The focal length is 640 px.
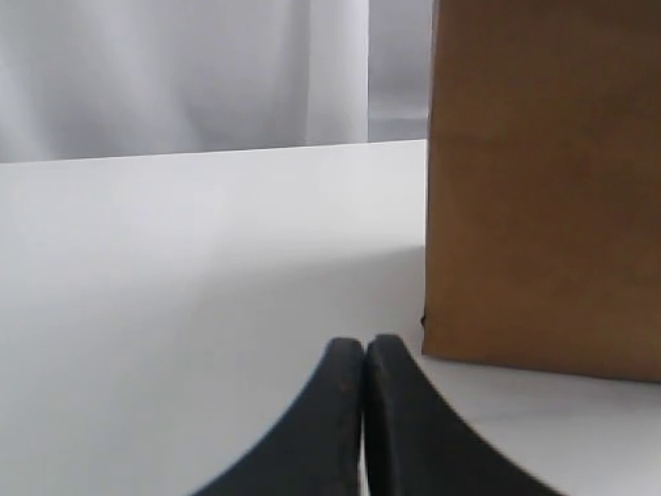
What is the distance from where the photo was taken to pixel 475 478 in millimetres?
71

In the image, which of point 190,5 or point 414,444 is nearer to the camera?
point 414,444

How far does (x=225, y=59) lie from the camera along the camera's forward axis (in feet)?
2.141

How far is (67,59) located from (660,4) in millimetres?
562

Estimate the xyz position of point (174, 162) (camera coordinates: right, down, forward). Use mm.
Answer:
(-149, -82, 627)

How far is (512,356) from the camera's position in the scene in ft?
1.191

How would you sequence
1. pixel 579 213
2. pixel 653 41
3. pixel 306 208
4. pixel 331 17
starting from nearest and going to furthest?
1. pixel 653 41
2. pixel 579 213
3. pixel 306 208
4. pixel 331 17

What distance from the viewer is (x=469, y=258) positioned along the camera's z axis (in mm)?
325

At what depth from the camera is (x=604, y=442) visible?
0.326m

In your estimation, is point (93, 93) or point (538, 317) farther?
point (93, 93)

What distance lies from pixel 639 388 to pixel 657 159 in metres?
0.144

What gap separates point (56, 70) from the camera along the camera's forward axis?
0.650 metres

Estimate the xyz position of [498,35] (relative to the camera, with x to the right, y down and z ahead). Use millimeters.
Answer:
(69, -87, 262)

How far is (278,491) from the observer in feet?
0.222

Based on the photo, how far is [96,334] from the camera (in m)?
0.423

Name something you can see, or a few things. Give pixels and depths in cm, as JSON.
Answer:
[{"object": "pale curtain", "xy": [153, 50], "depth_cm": 64.4}]

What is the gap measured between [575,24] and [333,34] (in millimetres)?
402

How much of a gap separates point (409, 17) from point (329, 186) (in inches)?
8.28
